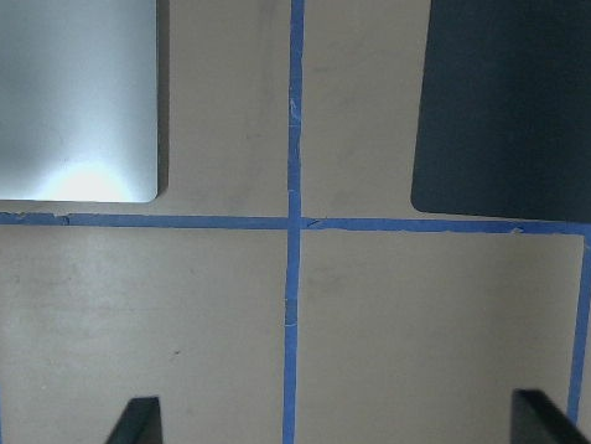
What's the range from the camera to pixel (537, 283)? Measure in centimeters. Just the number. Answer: 47.1
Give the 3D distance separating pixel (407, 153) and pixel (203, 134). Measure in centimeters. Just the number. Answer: 15.9
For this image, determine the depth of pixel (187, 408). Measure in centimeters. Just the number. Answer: 48.7
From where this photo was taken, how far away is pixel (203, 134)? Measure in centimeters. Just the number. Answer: 44.5
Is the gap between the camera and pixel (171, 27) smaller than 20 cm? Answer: No.
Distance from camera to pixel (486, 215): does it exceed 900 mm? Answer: No.
